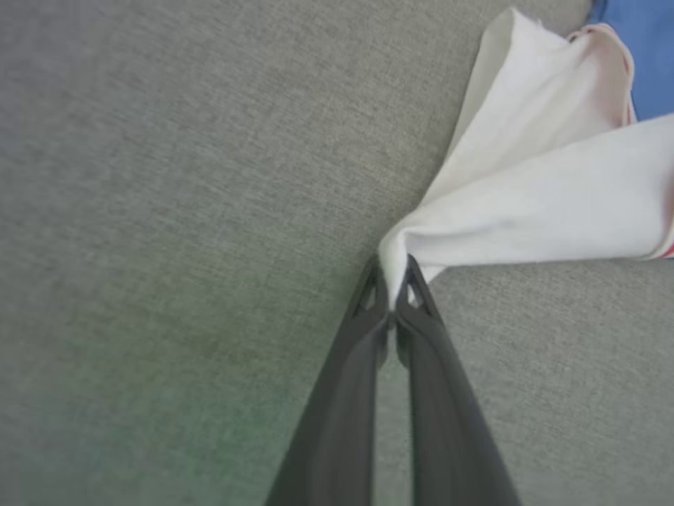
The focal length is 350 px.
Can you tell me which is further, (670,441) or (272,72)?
(670,441)

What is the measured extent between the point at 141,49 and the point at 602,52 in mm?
164

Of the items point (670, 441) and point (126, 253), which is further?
point (670, 441)

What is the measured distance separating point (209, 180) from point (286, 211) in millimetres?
23

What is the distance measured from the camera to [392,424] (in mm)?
108

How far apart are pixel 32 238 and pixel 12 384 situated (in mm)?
36

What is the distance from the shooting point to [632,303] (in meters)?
0.128

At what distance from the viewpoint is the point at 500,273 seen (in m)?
0.117

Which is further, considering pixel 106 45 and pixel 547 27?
pixel 547 27

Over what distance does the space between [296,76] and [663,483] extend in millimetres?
217

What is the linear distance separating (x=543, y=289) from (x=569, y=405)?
0.146 feet

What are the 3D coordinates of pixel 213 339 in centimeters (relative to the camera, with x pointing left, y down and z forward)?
(3.4, 2.4, 10.0)

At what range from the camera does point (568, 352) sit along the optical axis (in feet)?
0.394

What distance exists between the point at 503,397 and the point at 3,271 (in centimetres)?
14.9

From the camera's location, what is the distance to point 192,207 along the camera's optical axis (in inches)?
3.93

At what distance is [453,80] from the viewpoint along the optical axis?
0.121m

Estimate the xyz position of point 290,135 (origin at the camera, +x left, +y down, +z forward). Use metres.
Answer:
(0.014, -0.036, 0.106)

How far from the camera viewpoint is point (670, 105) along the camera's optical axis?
0.129 m

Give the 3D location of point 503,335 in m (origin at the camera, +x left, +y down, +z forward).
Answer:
(-0.059, 0.029, 0.116)

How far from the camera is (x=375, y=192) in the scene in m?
0.110

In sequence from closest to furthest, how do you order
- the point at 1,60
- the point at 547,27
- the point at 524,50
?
the point at 1,60 < the point at 524,50 < the point at 547,27

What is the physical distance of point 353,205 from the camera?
109 mm

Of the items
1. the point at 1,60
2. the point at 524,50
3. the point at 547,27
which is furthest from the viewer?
the point at 547,27
